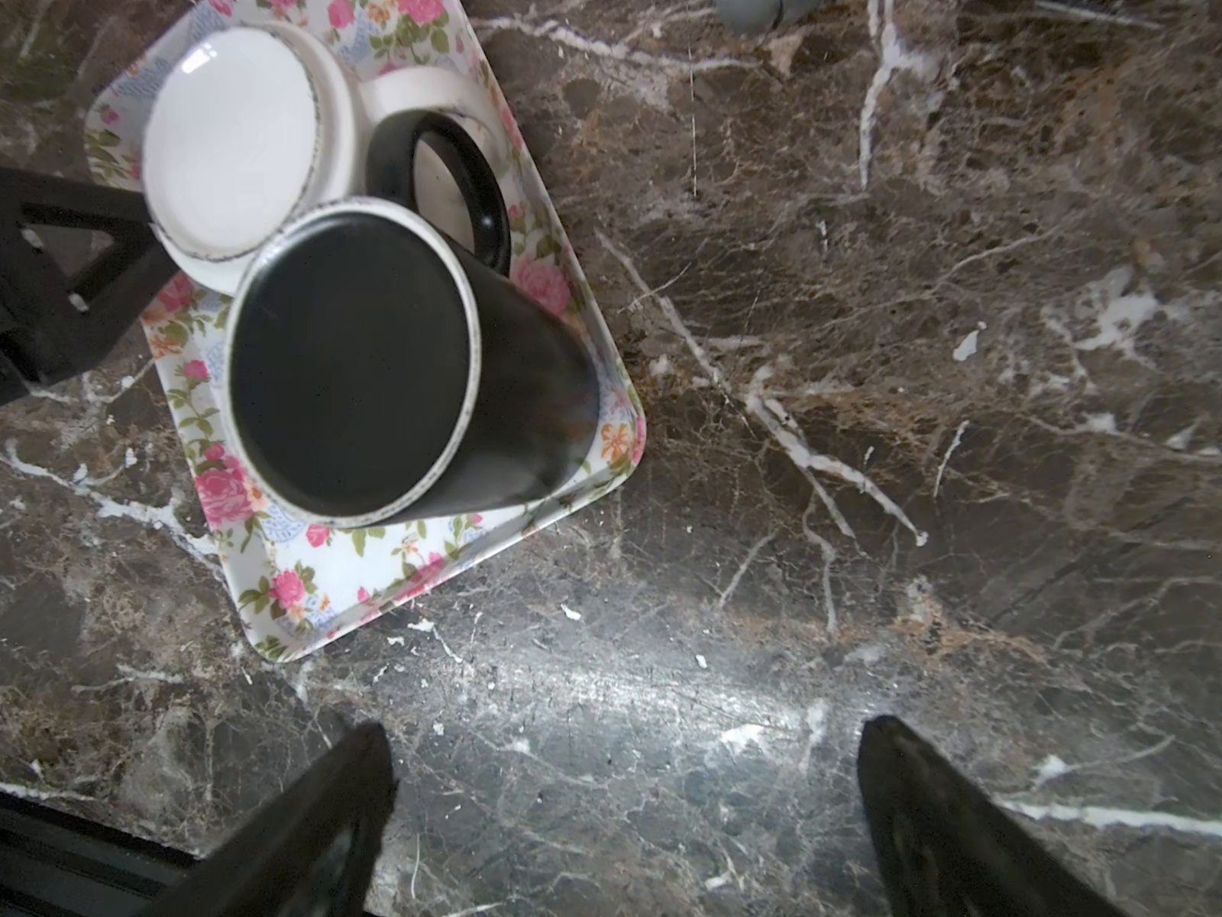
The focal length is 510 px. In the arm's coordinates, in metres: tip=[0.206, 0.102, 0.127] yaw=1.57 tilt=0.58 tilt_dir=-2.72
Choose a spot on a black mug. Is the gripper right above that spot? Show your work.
Black mug: at (412, 393)
Where the gripper would land: (700, 606)
Offset right in the picture ≈ -0.058 m
Offset up in the picture ≈ 0.067 m
Picture right, in the arm's axes = (cos(yaw), sin(yaw)) = (cos(1.57), sin(1.57)) = (0.001, 1.000)
Picture up, in the arm's axes = (-sin(yaw), cos(yaw)) = (-1.000, 0.001)
Move = offset right × picture right + offset up × picture up = -0.058 × (0.001, 1.000) + 0.067 × (-1.000, 0.001) = (-0.067, -0.058) m
Target = tip + move = (0.206, 0.102) + (-0.067, -0.058) = (0.139, 0.044) m
Distance to move = √((-0.067)² + (-0.058)²) = 0.089 m
Lined up (within 0.02 m)? 0.089 ≥ 0.02, so no
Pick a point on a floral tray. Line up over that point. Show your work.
Floral tray: at (316, 581)
Where the gripper would land: (700, 606)
Offset right in the picture ≈ -0.185 m
Offset up in the picture ≈ 0.003 m
Picture right, in the arm's axes = (cos(yaw), sin(yaw)) = (cos(1.57), sin(1.57)) = (0.001, 1.000)
Picture up, in the arm's axes = (-sin(yaw), cos(yaw)) = (-1.000, 0.001)
Move = offset right × picture right + offset up × picture up = -0.185 × (0.001, 1.000) + 0.003 × (-1.000, 0.001) = (-0.003, -0.185) m
Target = tip + move = (0.206, 0.102) + (-0.003, -0.185) = (0.203, -0.083) m
Distance to move = √((-0.003)² + (-0.185)²) = 0.185 m
Lined up before the move (within 0.02 m)? 0.185 ≥ 0.02, so no
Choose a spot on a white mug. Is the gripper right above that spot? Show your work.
White mug: at (265, 116)
Where the gripper would land: (700, 606)
Offset right in the picture ≈ -0.119 m
Offset up in the picture ≈ 0.151 m
Picture right, in the arm's axes = (cos(yaw), sin(yaw)) = (cos(1.57), sin(1.57)) = (0.001, 1.000)
Picture up, in the arm's axes = (-sin(yaw), cos(yaw)) = (-1.000, 0.001)
Move = offset right × picture right + offset up × picture up = -0.119 × (0.001, 1.000) + 0.151 × (-1.000, 0.001) = (-0.151, -0.119) m
Target = tip + move = (0.206, 0.102) + (-0.151, -0.119) = (0.055, -0.017) m
Distance to move = √((-0.151)² + (-0.119)²) = 0.192 m
Lined up (within 0.02 m)? 0.192 ≥ 0.02, so no
